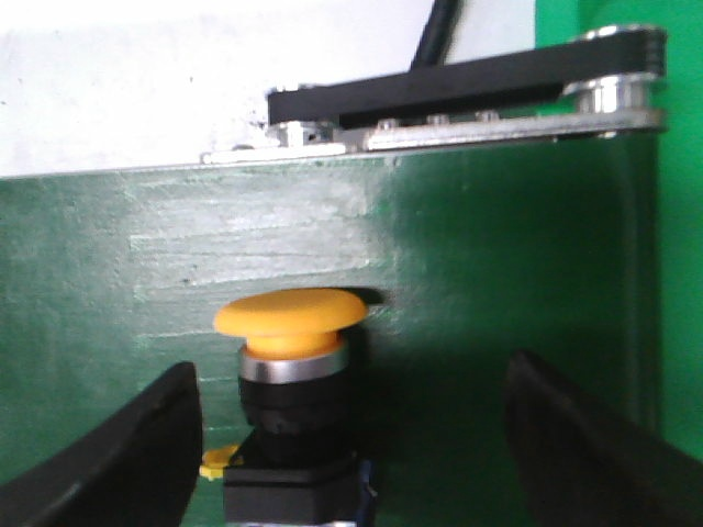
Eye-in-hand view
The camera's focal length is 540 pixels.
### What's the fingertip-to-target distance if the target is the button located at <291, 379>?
1.1 inches

